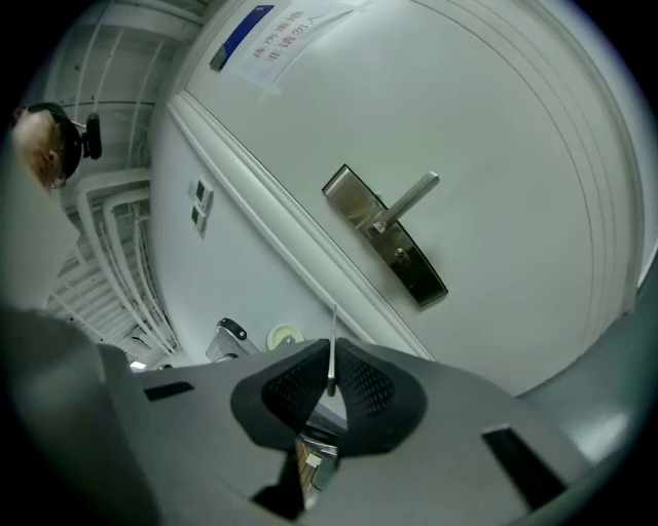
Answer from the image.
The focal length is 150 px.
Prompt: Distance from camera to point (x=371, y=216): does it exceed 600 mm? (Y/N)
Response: N.

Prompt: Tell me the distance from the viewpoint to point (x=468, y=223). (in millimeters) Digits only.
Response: 225

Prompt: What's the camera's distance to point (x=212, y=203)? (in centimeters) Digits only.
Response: 42.8

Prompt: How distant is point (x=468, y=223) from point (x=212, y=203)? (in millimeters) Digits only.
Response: 688

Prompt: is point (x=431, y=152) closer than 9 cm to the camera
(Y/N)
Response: N.

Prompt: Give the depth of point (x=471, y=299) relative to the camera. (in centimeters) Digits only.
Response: 26.4

